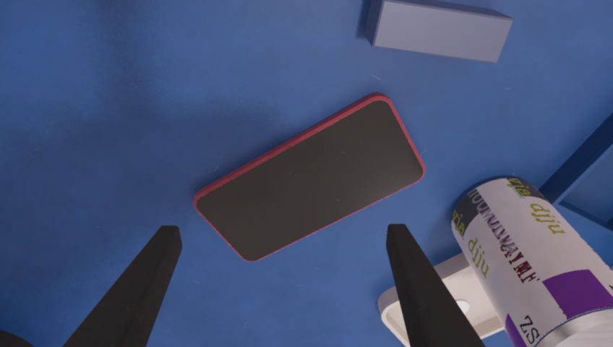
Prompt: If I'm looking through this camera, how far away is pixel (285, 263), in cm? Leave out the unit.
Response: 33.0

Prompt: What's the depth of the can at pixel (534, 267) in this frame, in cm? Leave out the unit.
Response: 22.9

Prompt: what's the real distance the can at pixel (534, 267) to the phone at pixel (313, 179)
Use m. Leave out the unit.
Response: 0.138

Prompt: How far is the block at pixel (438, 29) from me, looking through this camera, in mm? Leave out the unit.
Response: 215

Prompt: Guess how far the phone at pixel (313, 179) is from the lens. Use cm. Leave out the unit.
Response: 28.1

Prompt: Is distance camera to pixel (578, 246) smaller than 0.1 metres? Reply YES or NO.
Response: NO

